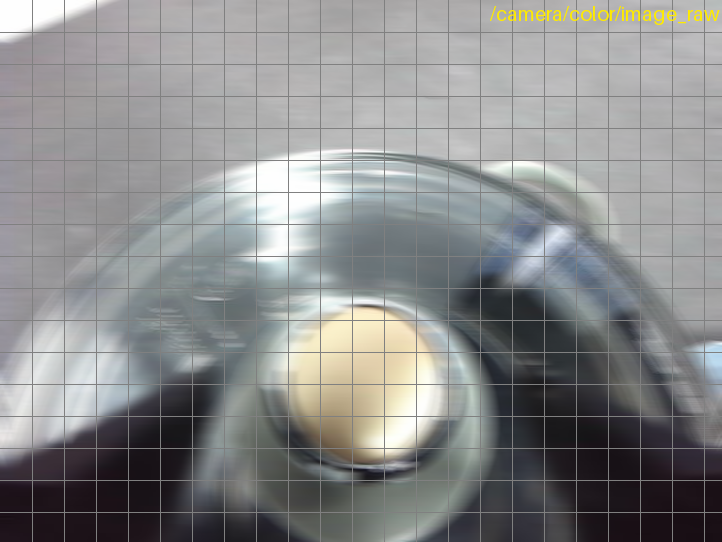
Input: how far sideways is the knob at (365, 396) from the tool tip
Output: 0.1 cm to the left
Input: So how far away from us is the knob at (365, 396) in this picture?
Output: approx. 12.4 cm
